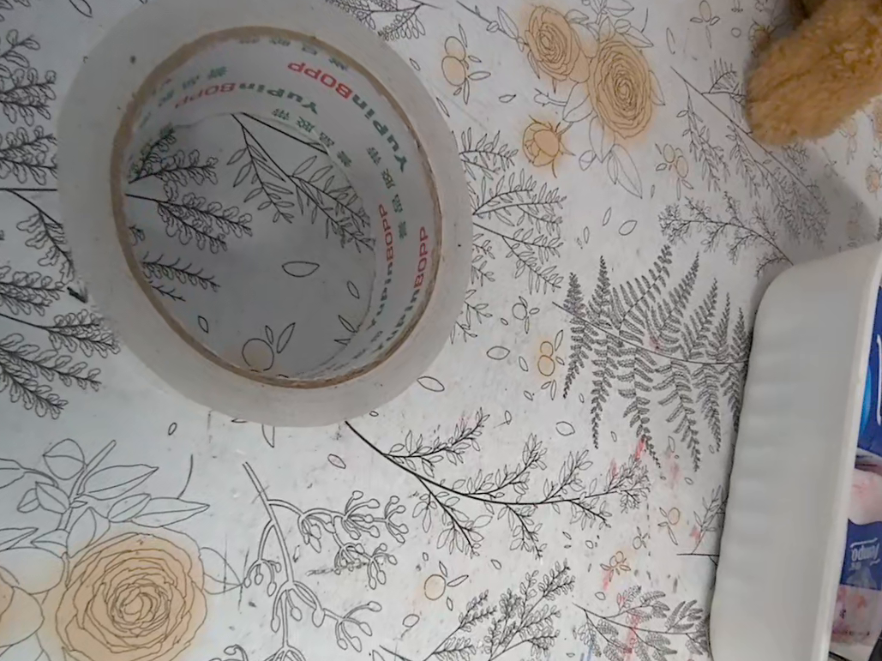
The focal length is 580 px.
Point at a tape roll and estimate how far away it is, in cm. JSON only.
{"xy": [265, 189], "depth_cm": 17.9}
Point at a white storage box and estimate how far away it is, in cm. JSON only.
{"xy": [813, 325], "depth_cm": 27.9}
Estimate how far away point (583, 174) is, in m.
0.25
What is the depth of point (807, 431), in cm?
27.0
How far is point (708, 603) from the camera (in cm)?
30.4
